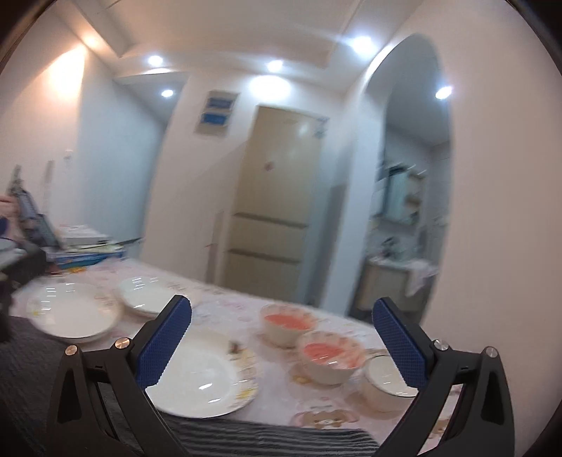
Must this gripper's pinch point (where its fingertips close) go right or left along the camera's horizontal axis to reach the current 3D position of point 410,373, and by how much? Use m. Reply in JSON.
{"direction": "right", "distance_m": 0.051}

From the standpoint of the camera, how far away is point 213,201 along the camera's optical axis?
185.5cm

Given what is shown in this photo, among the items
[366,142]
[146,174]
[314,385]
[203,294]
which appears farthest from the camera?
[146,174]

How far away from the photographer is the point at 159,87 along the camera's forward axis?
2.005m

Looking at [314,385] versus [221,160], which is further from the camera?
[221,160]

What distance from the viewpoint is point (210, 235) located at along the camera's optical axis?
1.671 meters

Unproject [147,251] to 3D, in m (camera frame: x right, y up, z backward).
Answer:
(-1.292, -0.156, -1.825)

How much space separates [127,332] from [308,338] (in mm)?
332

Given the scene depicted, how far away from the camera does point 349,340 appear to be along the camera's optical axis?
35.5 centimetres

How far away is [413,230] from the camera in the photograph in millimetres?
2043

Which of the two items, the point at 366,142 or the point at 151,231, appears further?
the point at 151,231

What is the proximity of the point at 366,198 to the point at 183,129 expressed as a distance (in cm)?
177.9

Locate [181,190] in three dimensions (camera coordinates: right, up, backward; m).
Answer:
(-0.912, 0.416, -1.818)

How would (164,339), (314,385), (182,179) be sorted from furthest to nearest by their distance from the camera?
(182,179) > (314,385) > (164,339)

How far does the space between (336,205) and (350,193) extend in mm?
203

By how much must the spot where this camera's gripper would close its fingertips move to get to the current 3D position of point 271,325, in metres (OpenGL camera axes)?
(-0.016, -0.130, -0.246)

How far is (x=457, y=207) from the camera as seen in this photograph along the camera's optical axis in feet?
1.707

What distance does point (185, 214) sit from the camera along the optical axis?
1.836 meters

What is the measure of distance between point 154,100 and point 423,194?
3.854 metres

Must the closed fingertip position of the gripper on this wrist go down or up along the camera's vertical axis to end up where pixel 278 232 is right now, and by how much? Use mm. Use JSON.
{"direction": "up", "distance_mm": 56}

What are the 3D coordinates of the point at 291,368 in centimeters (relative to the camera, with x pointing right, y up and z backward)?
(2.1, -23.4, -32.6)

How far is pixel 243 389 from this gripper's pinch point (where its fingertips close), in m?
0.208

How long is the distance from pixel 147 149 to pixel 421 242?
430.2cm

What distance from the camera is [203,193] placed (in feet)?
6.035

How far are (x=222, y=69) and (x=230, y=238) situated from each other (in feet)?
6.031

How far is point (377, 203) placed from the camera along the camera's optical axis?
200.7 cm

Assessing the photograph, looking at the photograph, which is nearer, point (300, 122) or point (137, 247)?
point (300, 122)
